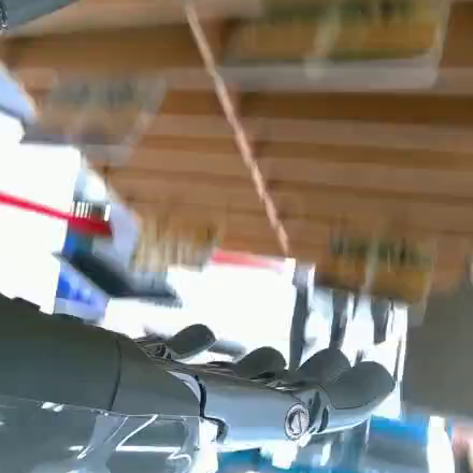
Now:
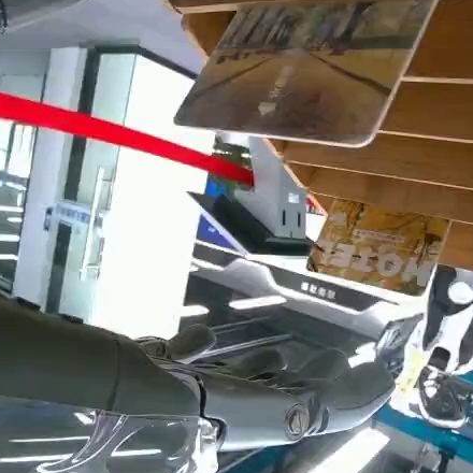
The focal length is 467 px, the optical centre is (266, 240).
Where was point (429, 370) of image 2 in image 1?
hidden
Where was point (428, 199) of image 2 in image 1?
[209, 208]
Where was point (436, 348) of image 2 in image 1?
hidden
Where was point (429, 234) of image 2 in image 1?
[210, 231]
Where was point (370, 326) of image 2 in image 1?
hidden
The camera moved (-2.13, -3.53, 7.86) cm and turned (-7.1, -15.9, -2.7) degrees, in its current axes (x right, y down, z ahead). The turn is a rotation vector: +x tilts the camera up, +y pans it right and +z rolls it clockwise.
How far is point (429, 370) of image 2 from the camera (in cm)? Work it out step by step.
In image 1: hidden, so can't triangulate
Depth by eye: about 193.3 cm
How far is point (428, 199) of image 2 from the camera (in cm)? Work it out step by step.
In image 1: (209, 208)
Lens distortion: small
Corrected for the turn = (209, 208) rotated by (7.1, 15.9, 2.7) degrees = (343, 149)
Disparity in x = 343 - 428 = -85 px
Pixels from centre = 343 - 266 = 77 px
Depth = (focal length * move right - pixels from centre * move ahead) / disparity = (467 * (-2.13) - 77 * 7.86) / (-85) = (-994.71 - 605.22) / (-85) = -1599.93 / (-85) = 18.8 cm
